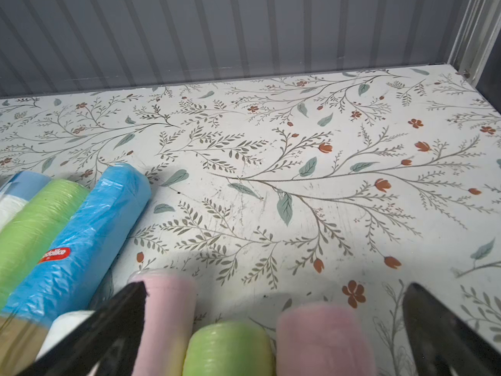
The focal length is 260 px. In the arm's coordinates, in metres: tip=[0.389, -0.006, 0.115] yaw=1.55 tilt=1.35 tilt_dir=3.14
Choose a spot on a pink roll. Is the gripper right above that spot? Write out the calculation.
Pink roll: at (324, 352)
Spot straight below the gripper: (286, 353)
Error right in the picture ≈ 0.019 m
Error up in the picture ≈ -0.002 m
Picture right, in the arm's axes = (cos(yaw), sin(yaw)) = (cos(1.55), sin(1.55)) = (0.021, 1.000)
Picture up, in the arm's axes = (-sin(yaw), cos(yaw)) = (-1.000, 0.021)
Move = error right × picture right + error up × picture up = 0.019 × (0.021, 1.000) + (-0.002) × (-1.000, 0.021) = (0.002, 0.019) m
Goal = tip + move = (0.389, -0.006) + (0.002, 0.019) = (0.391, 0.013) m
Distance to move = √(0.002² + 0.019²) = 0.019 m
Lined up (within 0.02 m)? 0.019 < 0.02, so yes
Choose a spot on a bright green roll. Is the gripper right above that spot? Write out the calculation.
Bright green roll: at (230, 352)
Spot straight below the gripper: (286, 353)
Error right in the picture ≈ -0.030 m
Error up in the picture ≈ 0.000 m
Picture right, in the arm's axes = (cos(yaw), sin(yaw)) = (cos(1.55), sin(1.55)) = (0.021, 1.000)
Picture up, in the arm's axes = (-sin(yaw), cos(yaw)) = (-1.000, 0.021)
Move = error right × picture right + error up × picture up = -0.030 × (0.021, 1.000) + 0.000 × (-1.000, 0.021) = (-0.001, -0.030) m
Goal = tip + move = (0.389, -0.006) + (-0.001, -0.030) = (0.388, -0.036) m
Distance to move = √((-0.001)² + (-0.030)²) = 0.030 m
Lined up (within 0.02 m)? 0.030 ≥ 0.02, so no
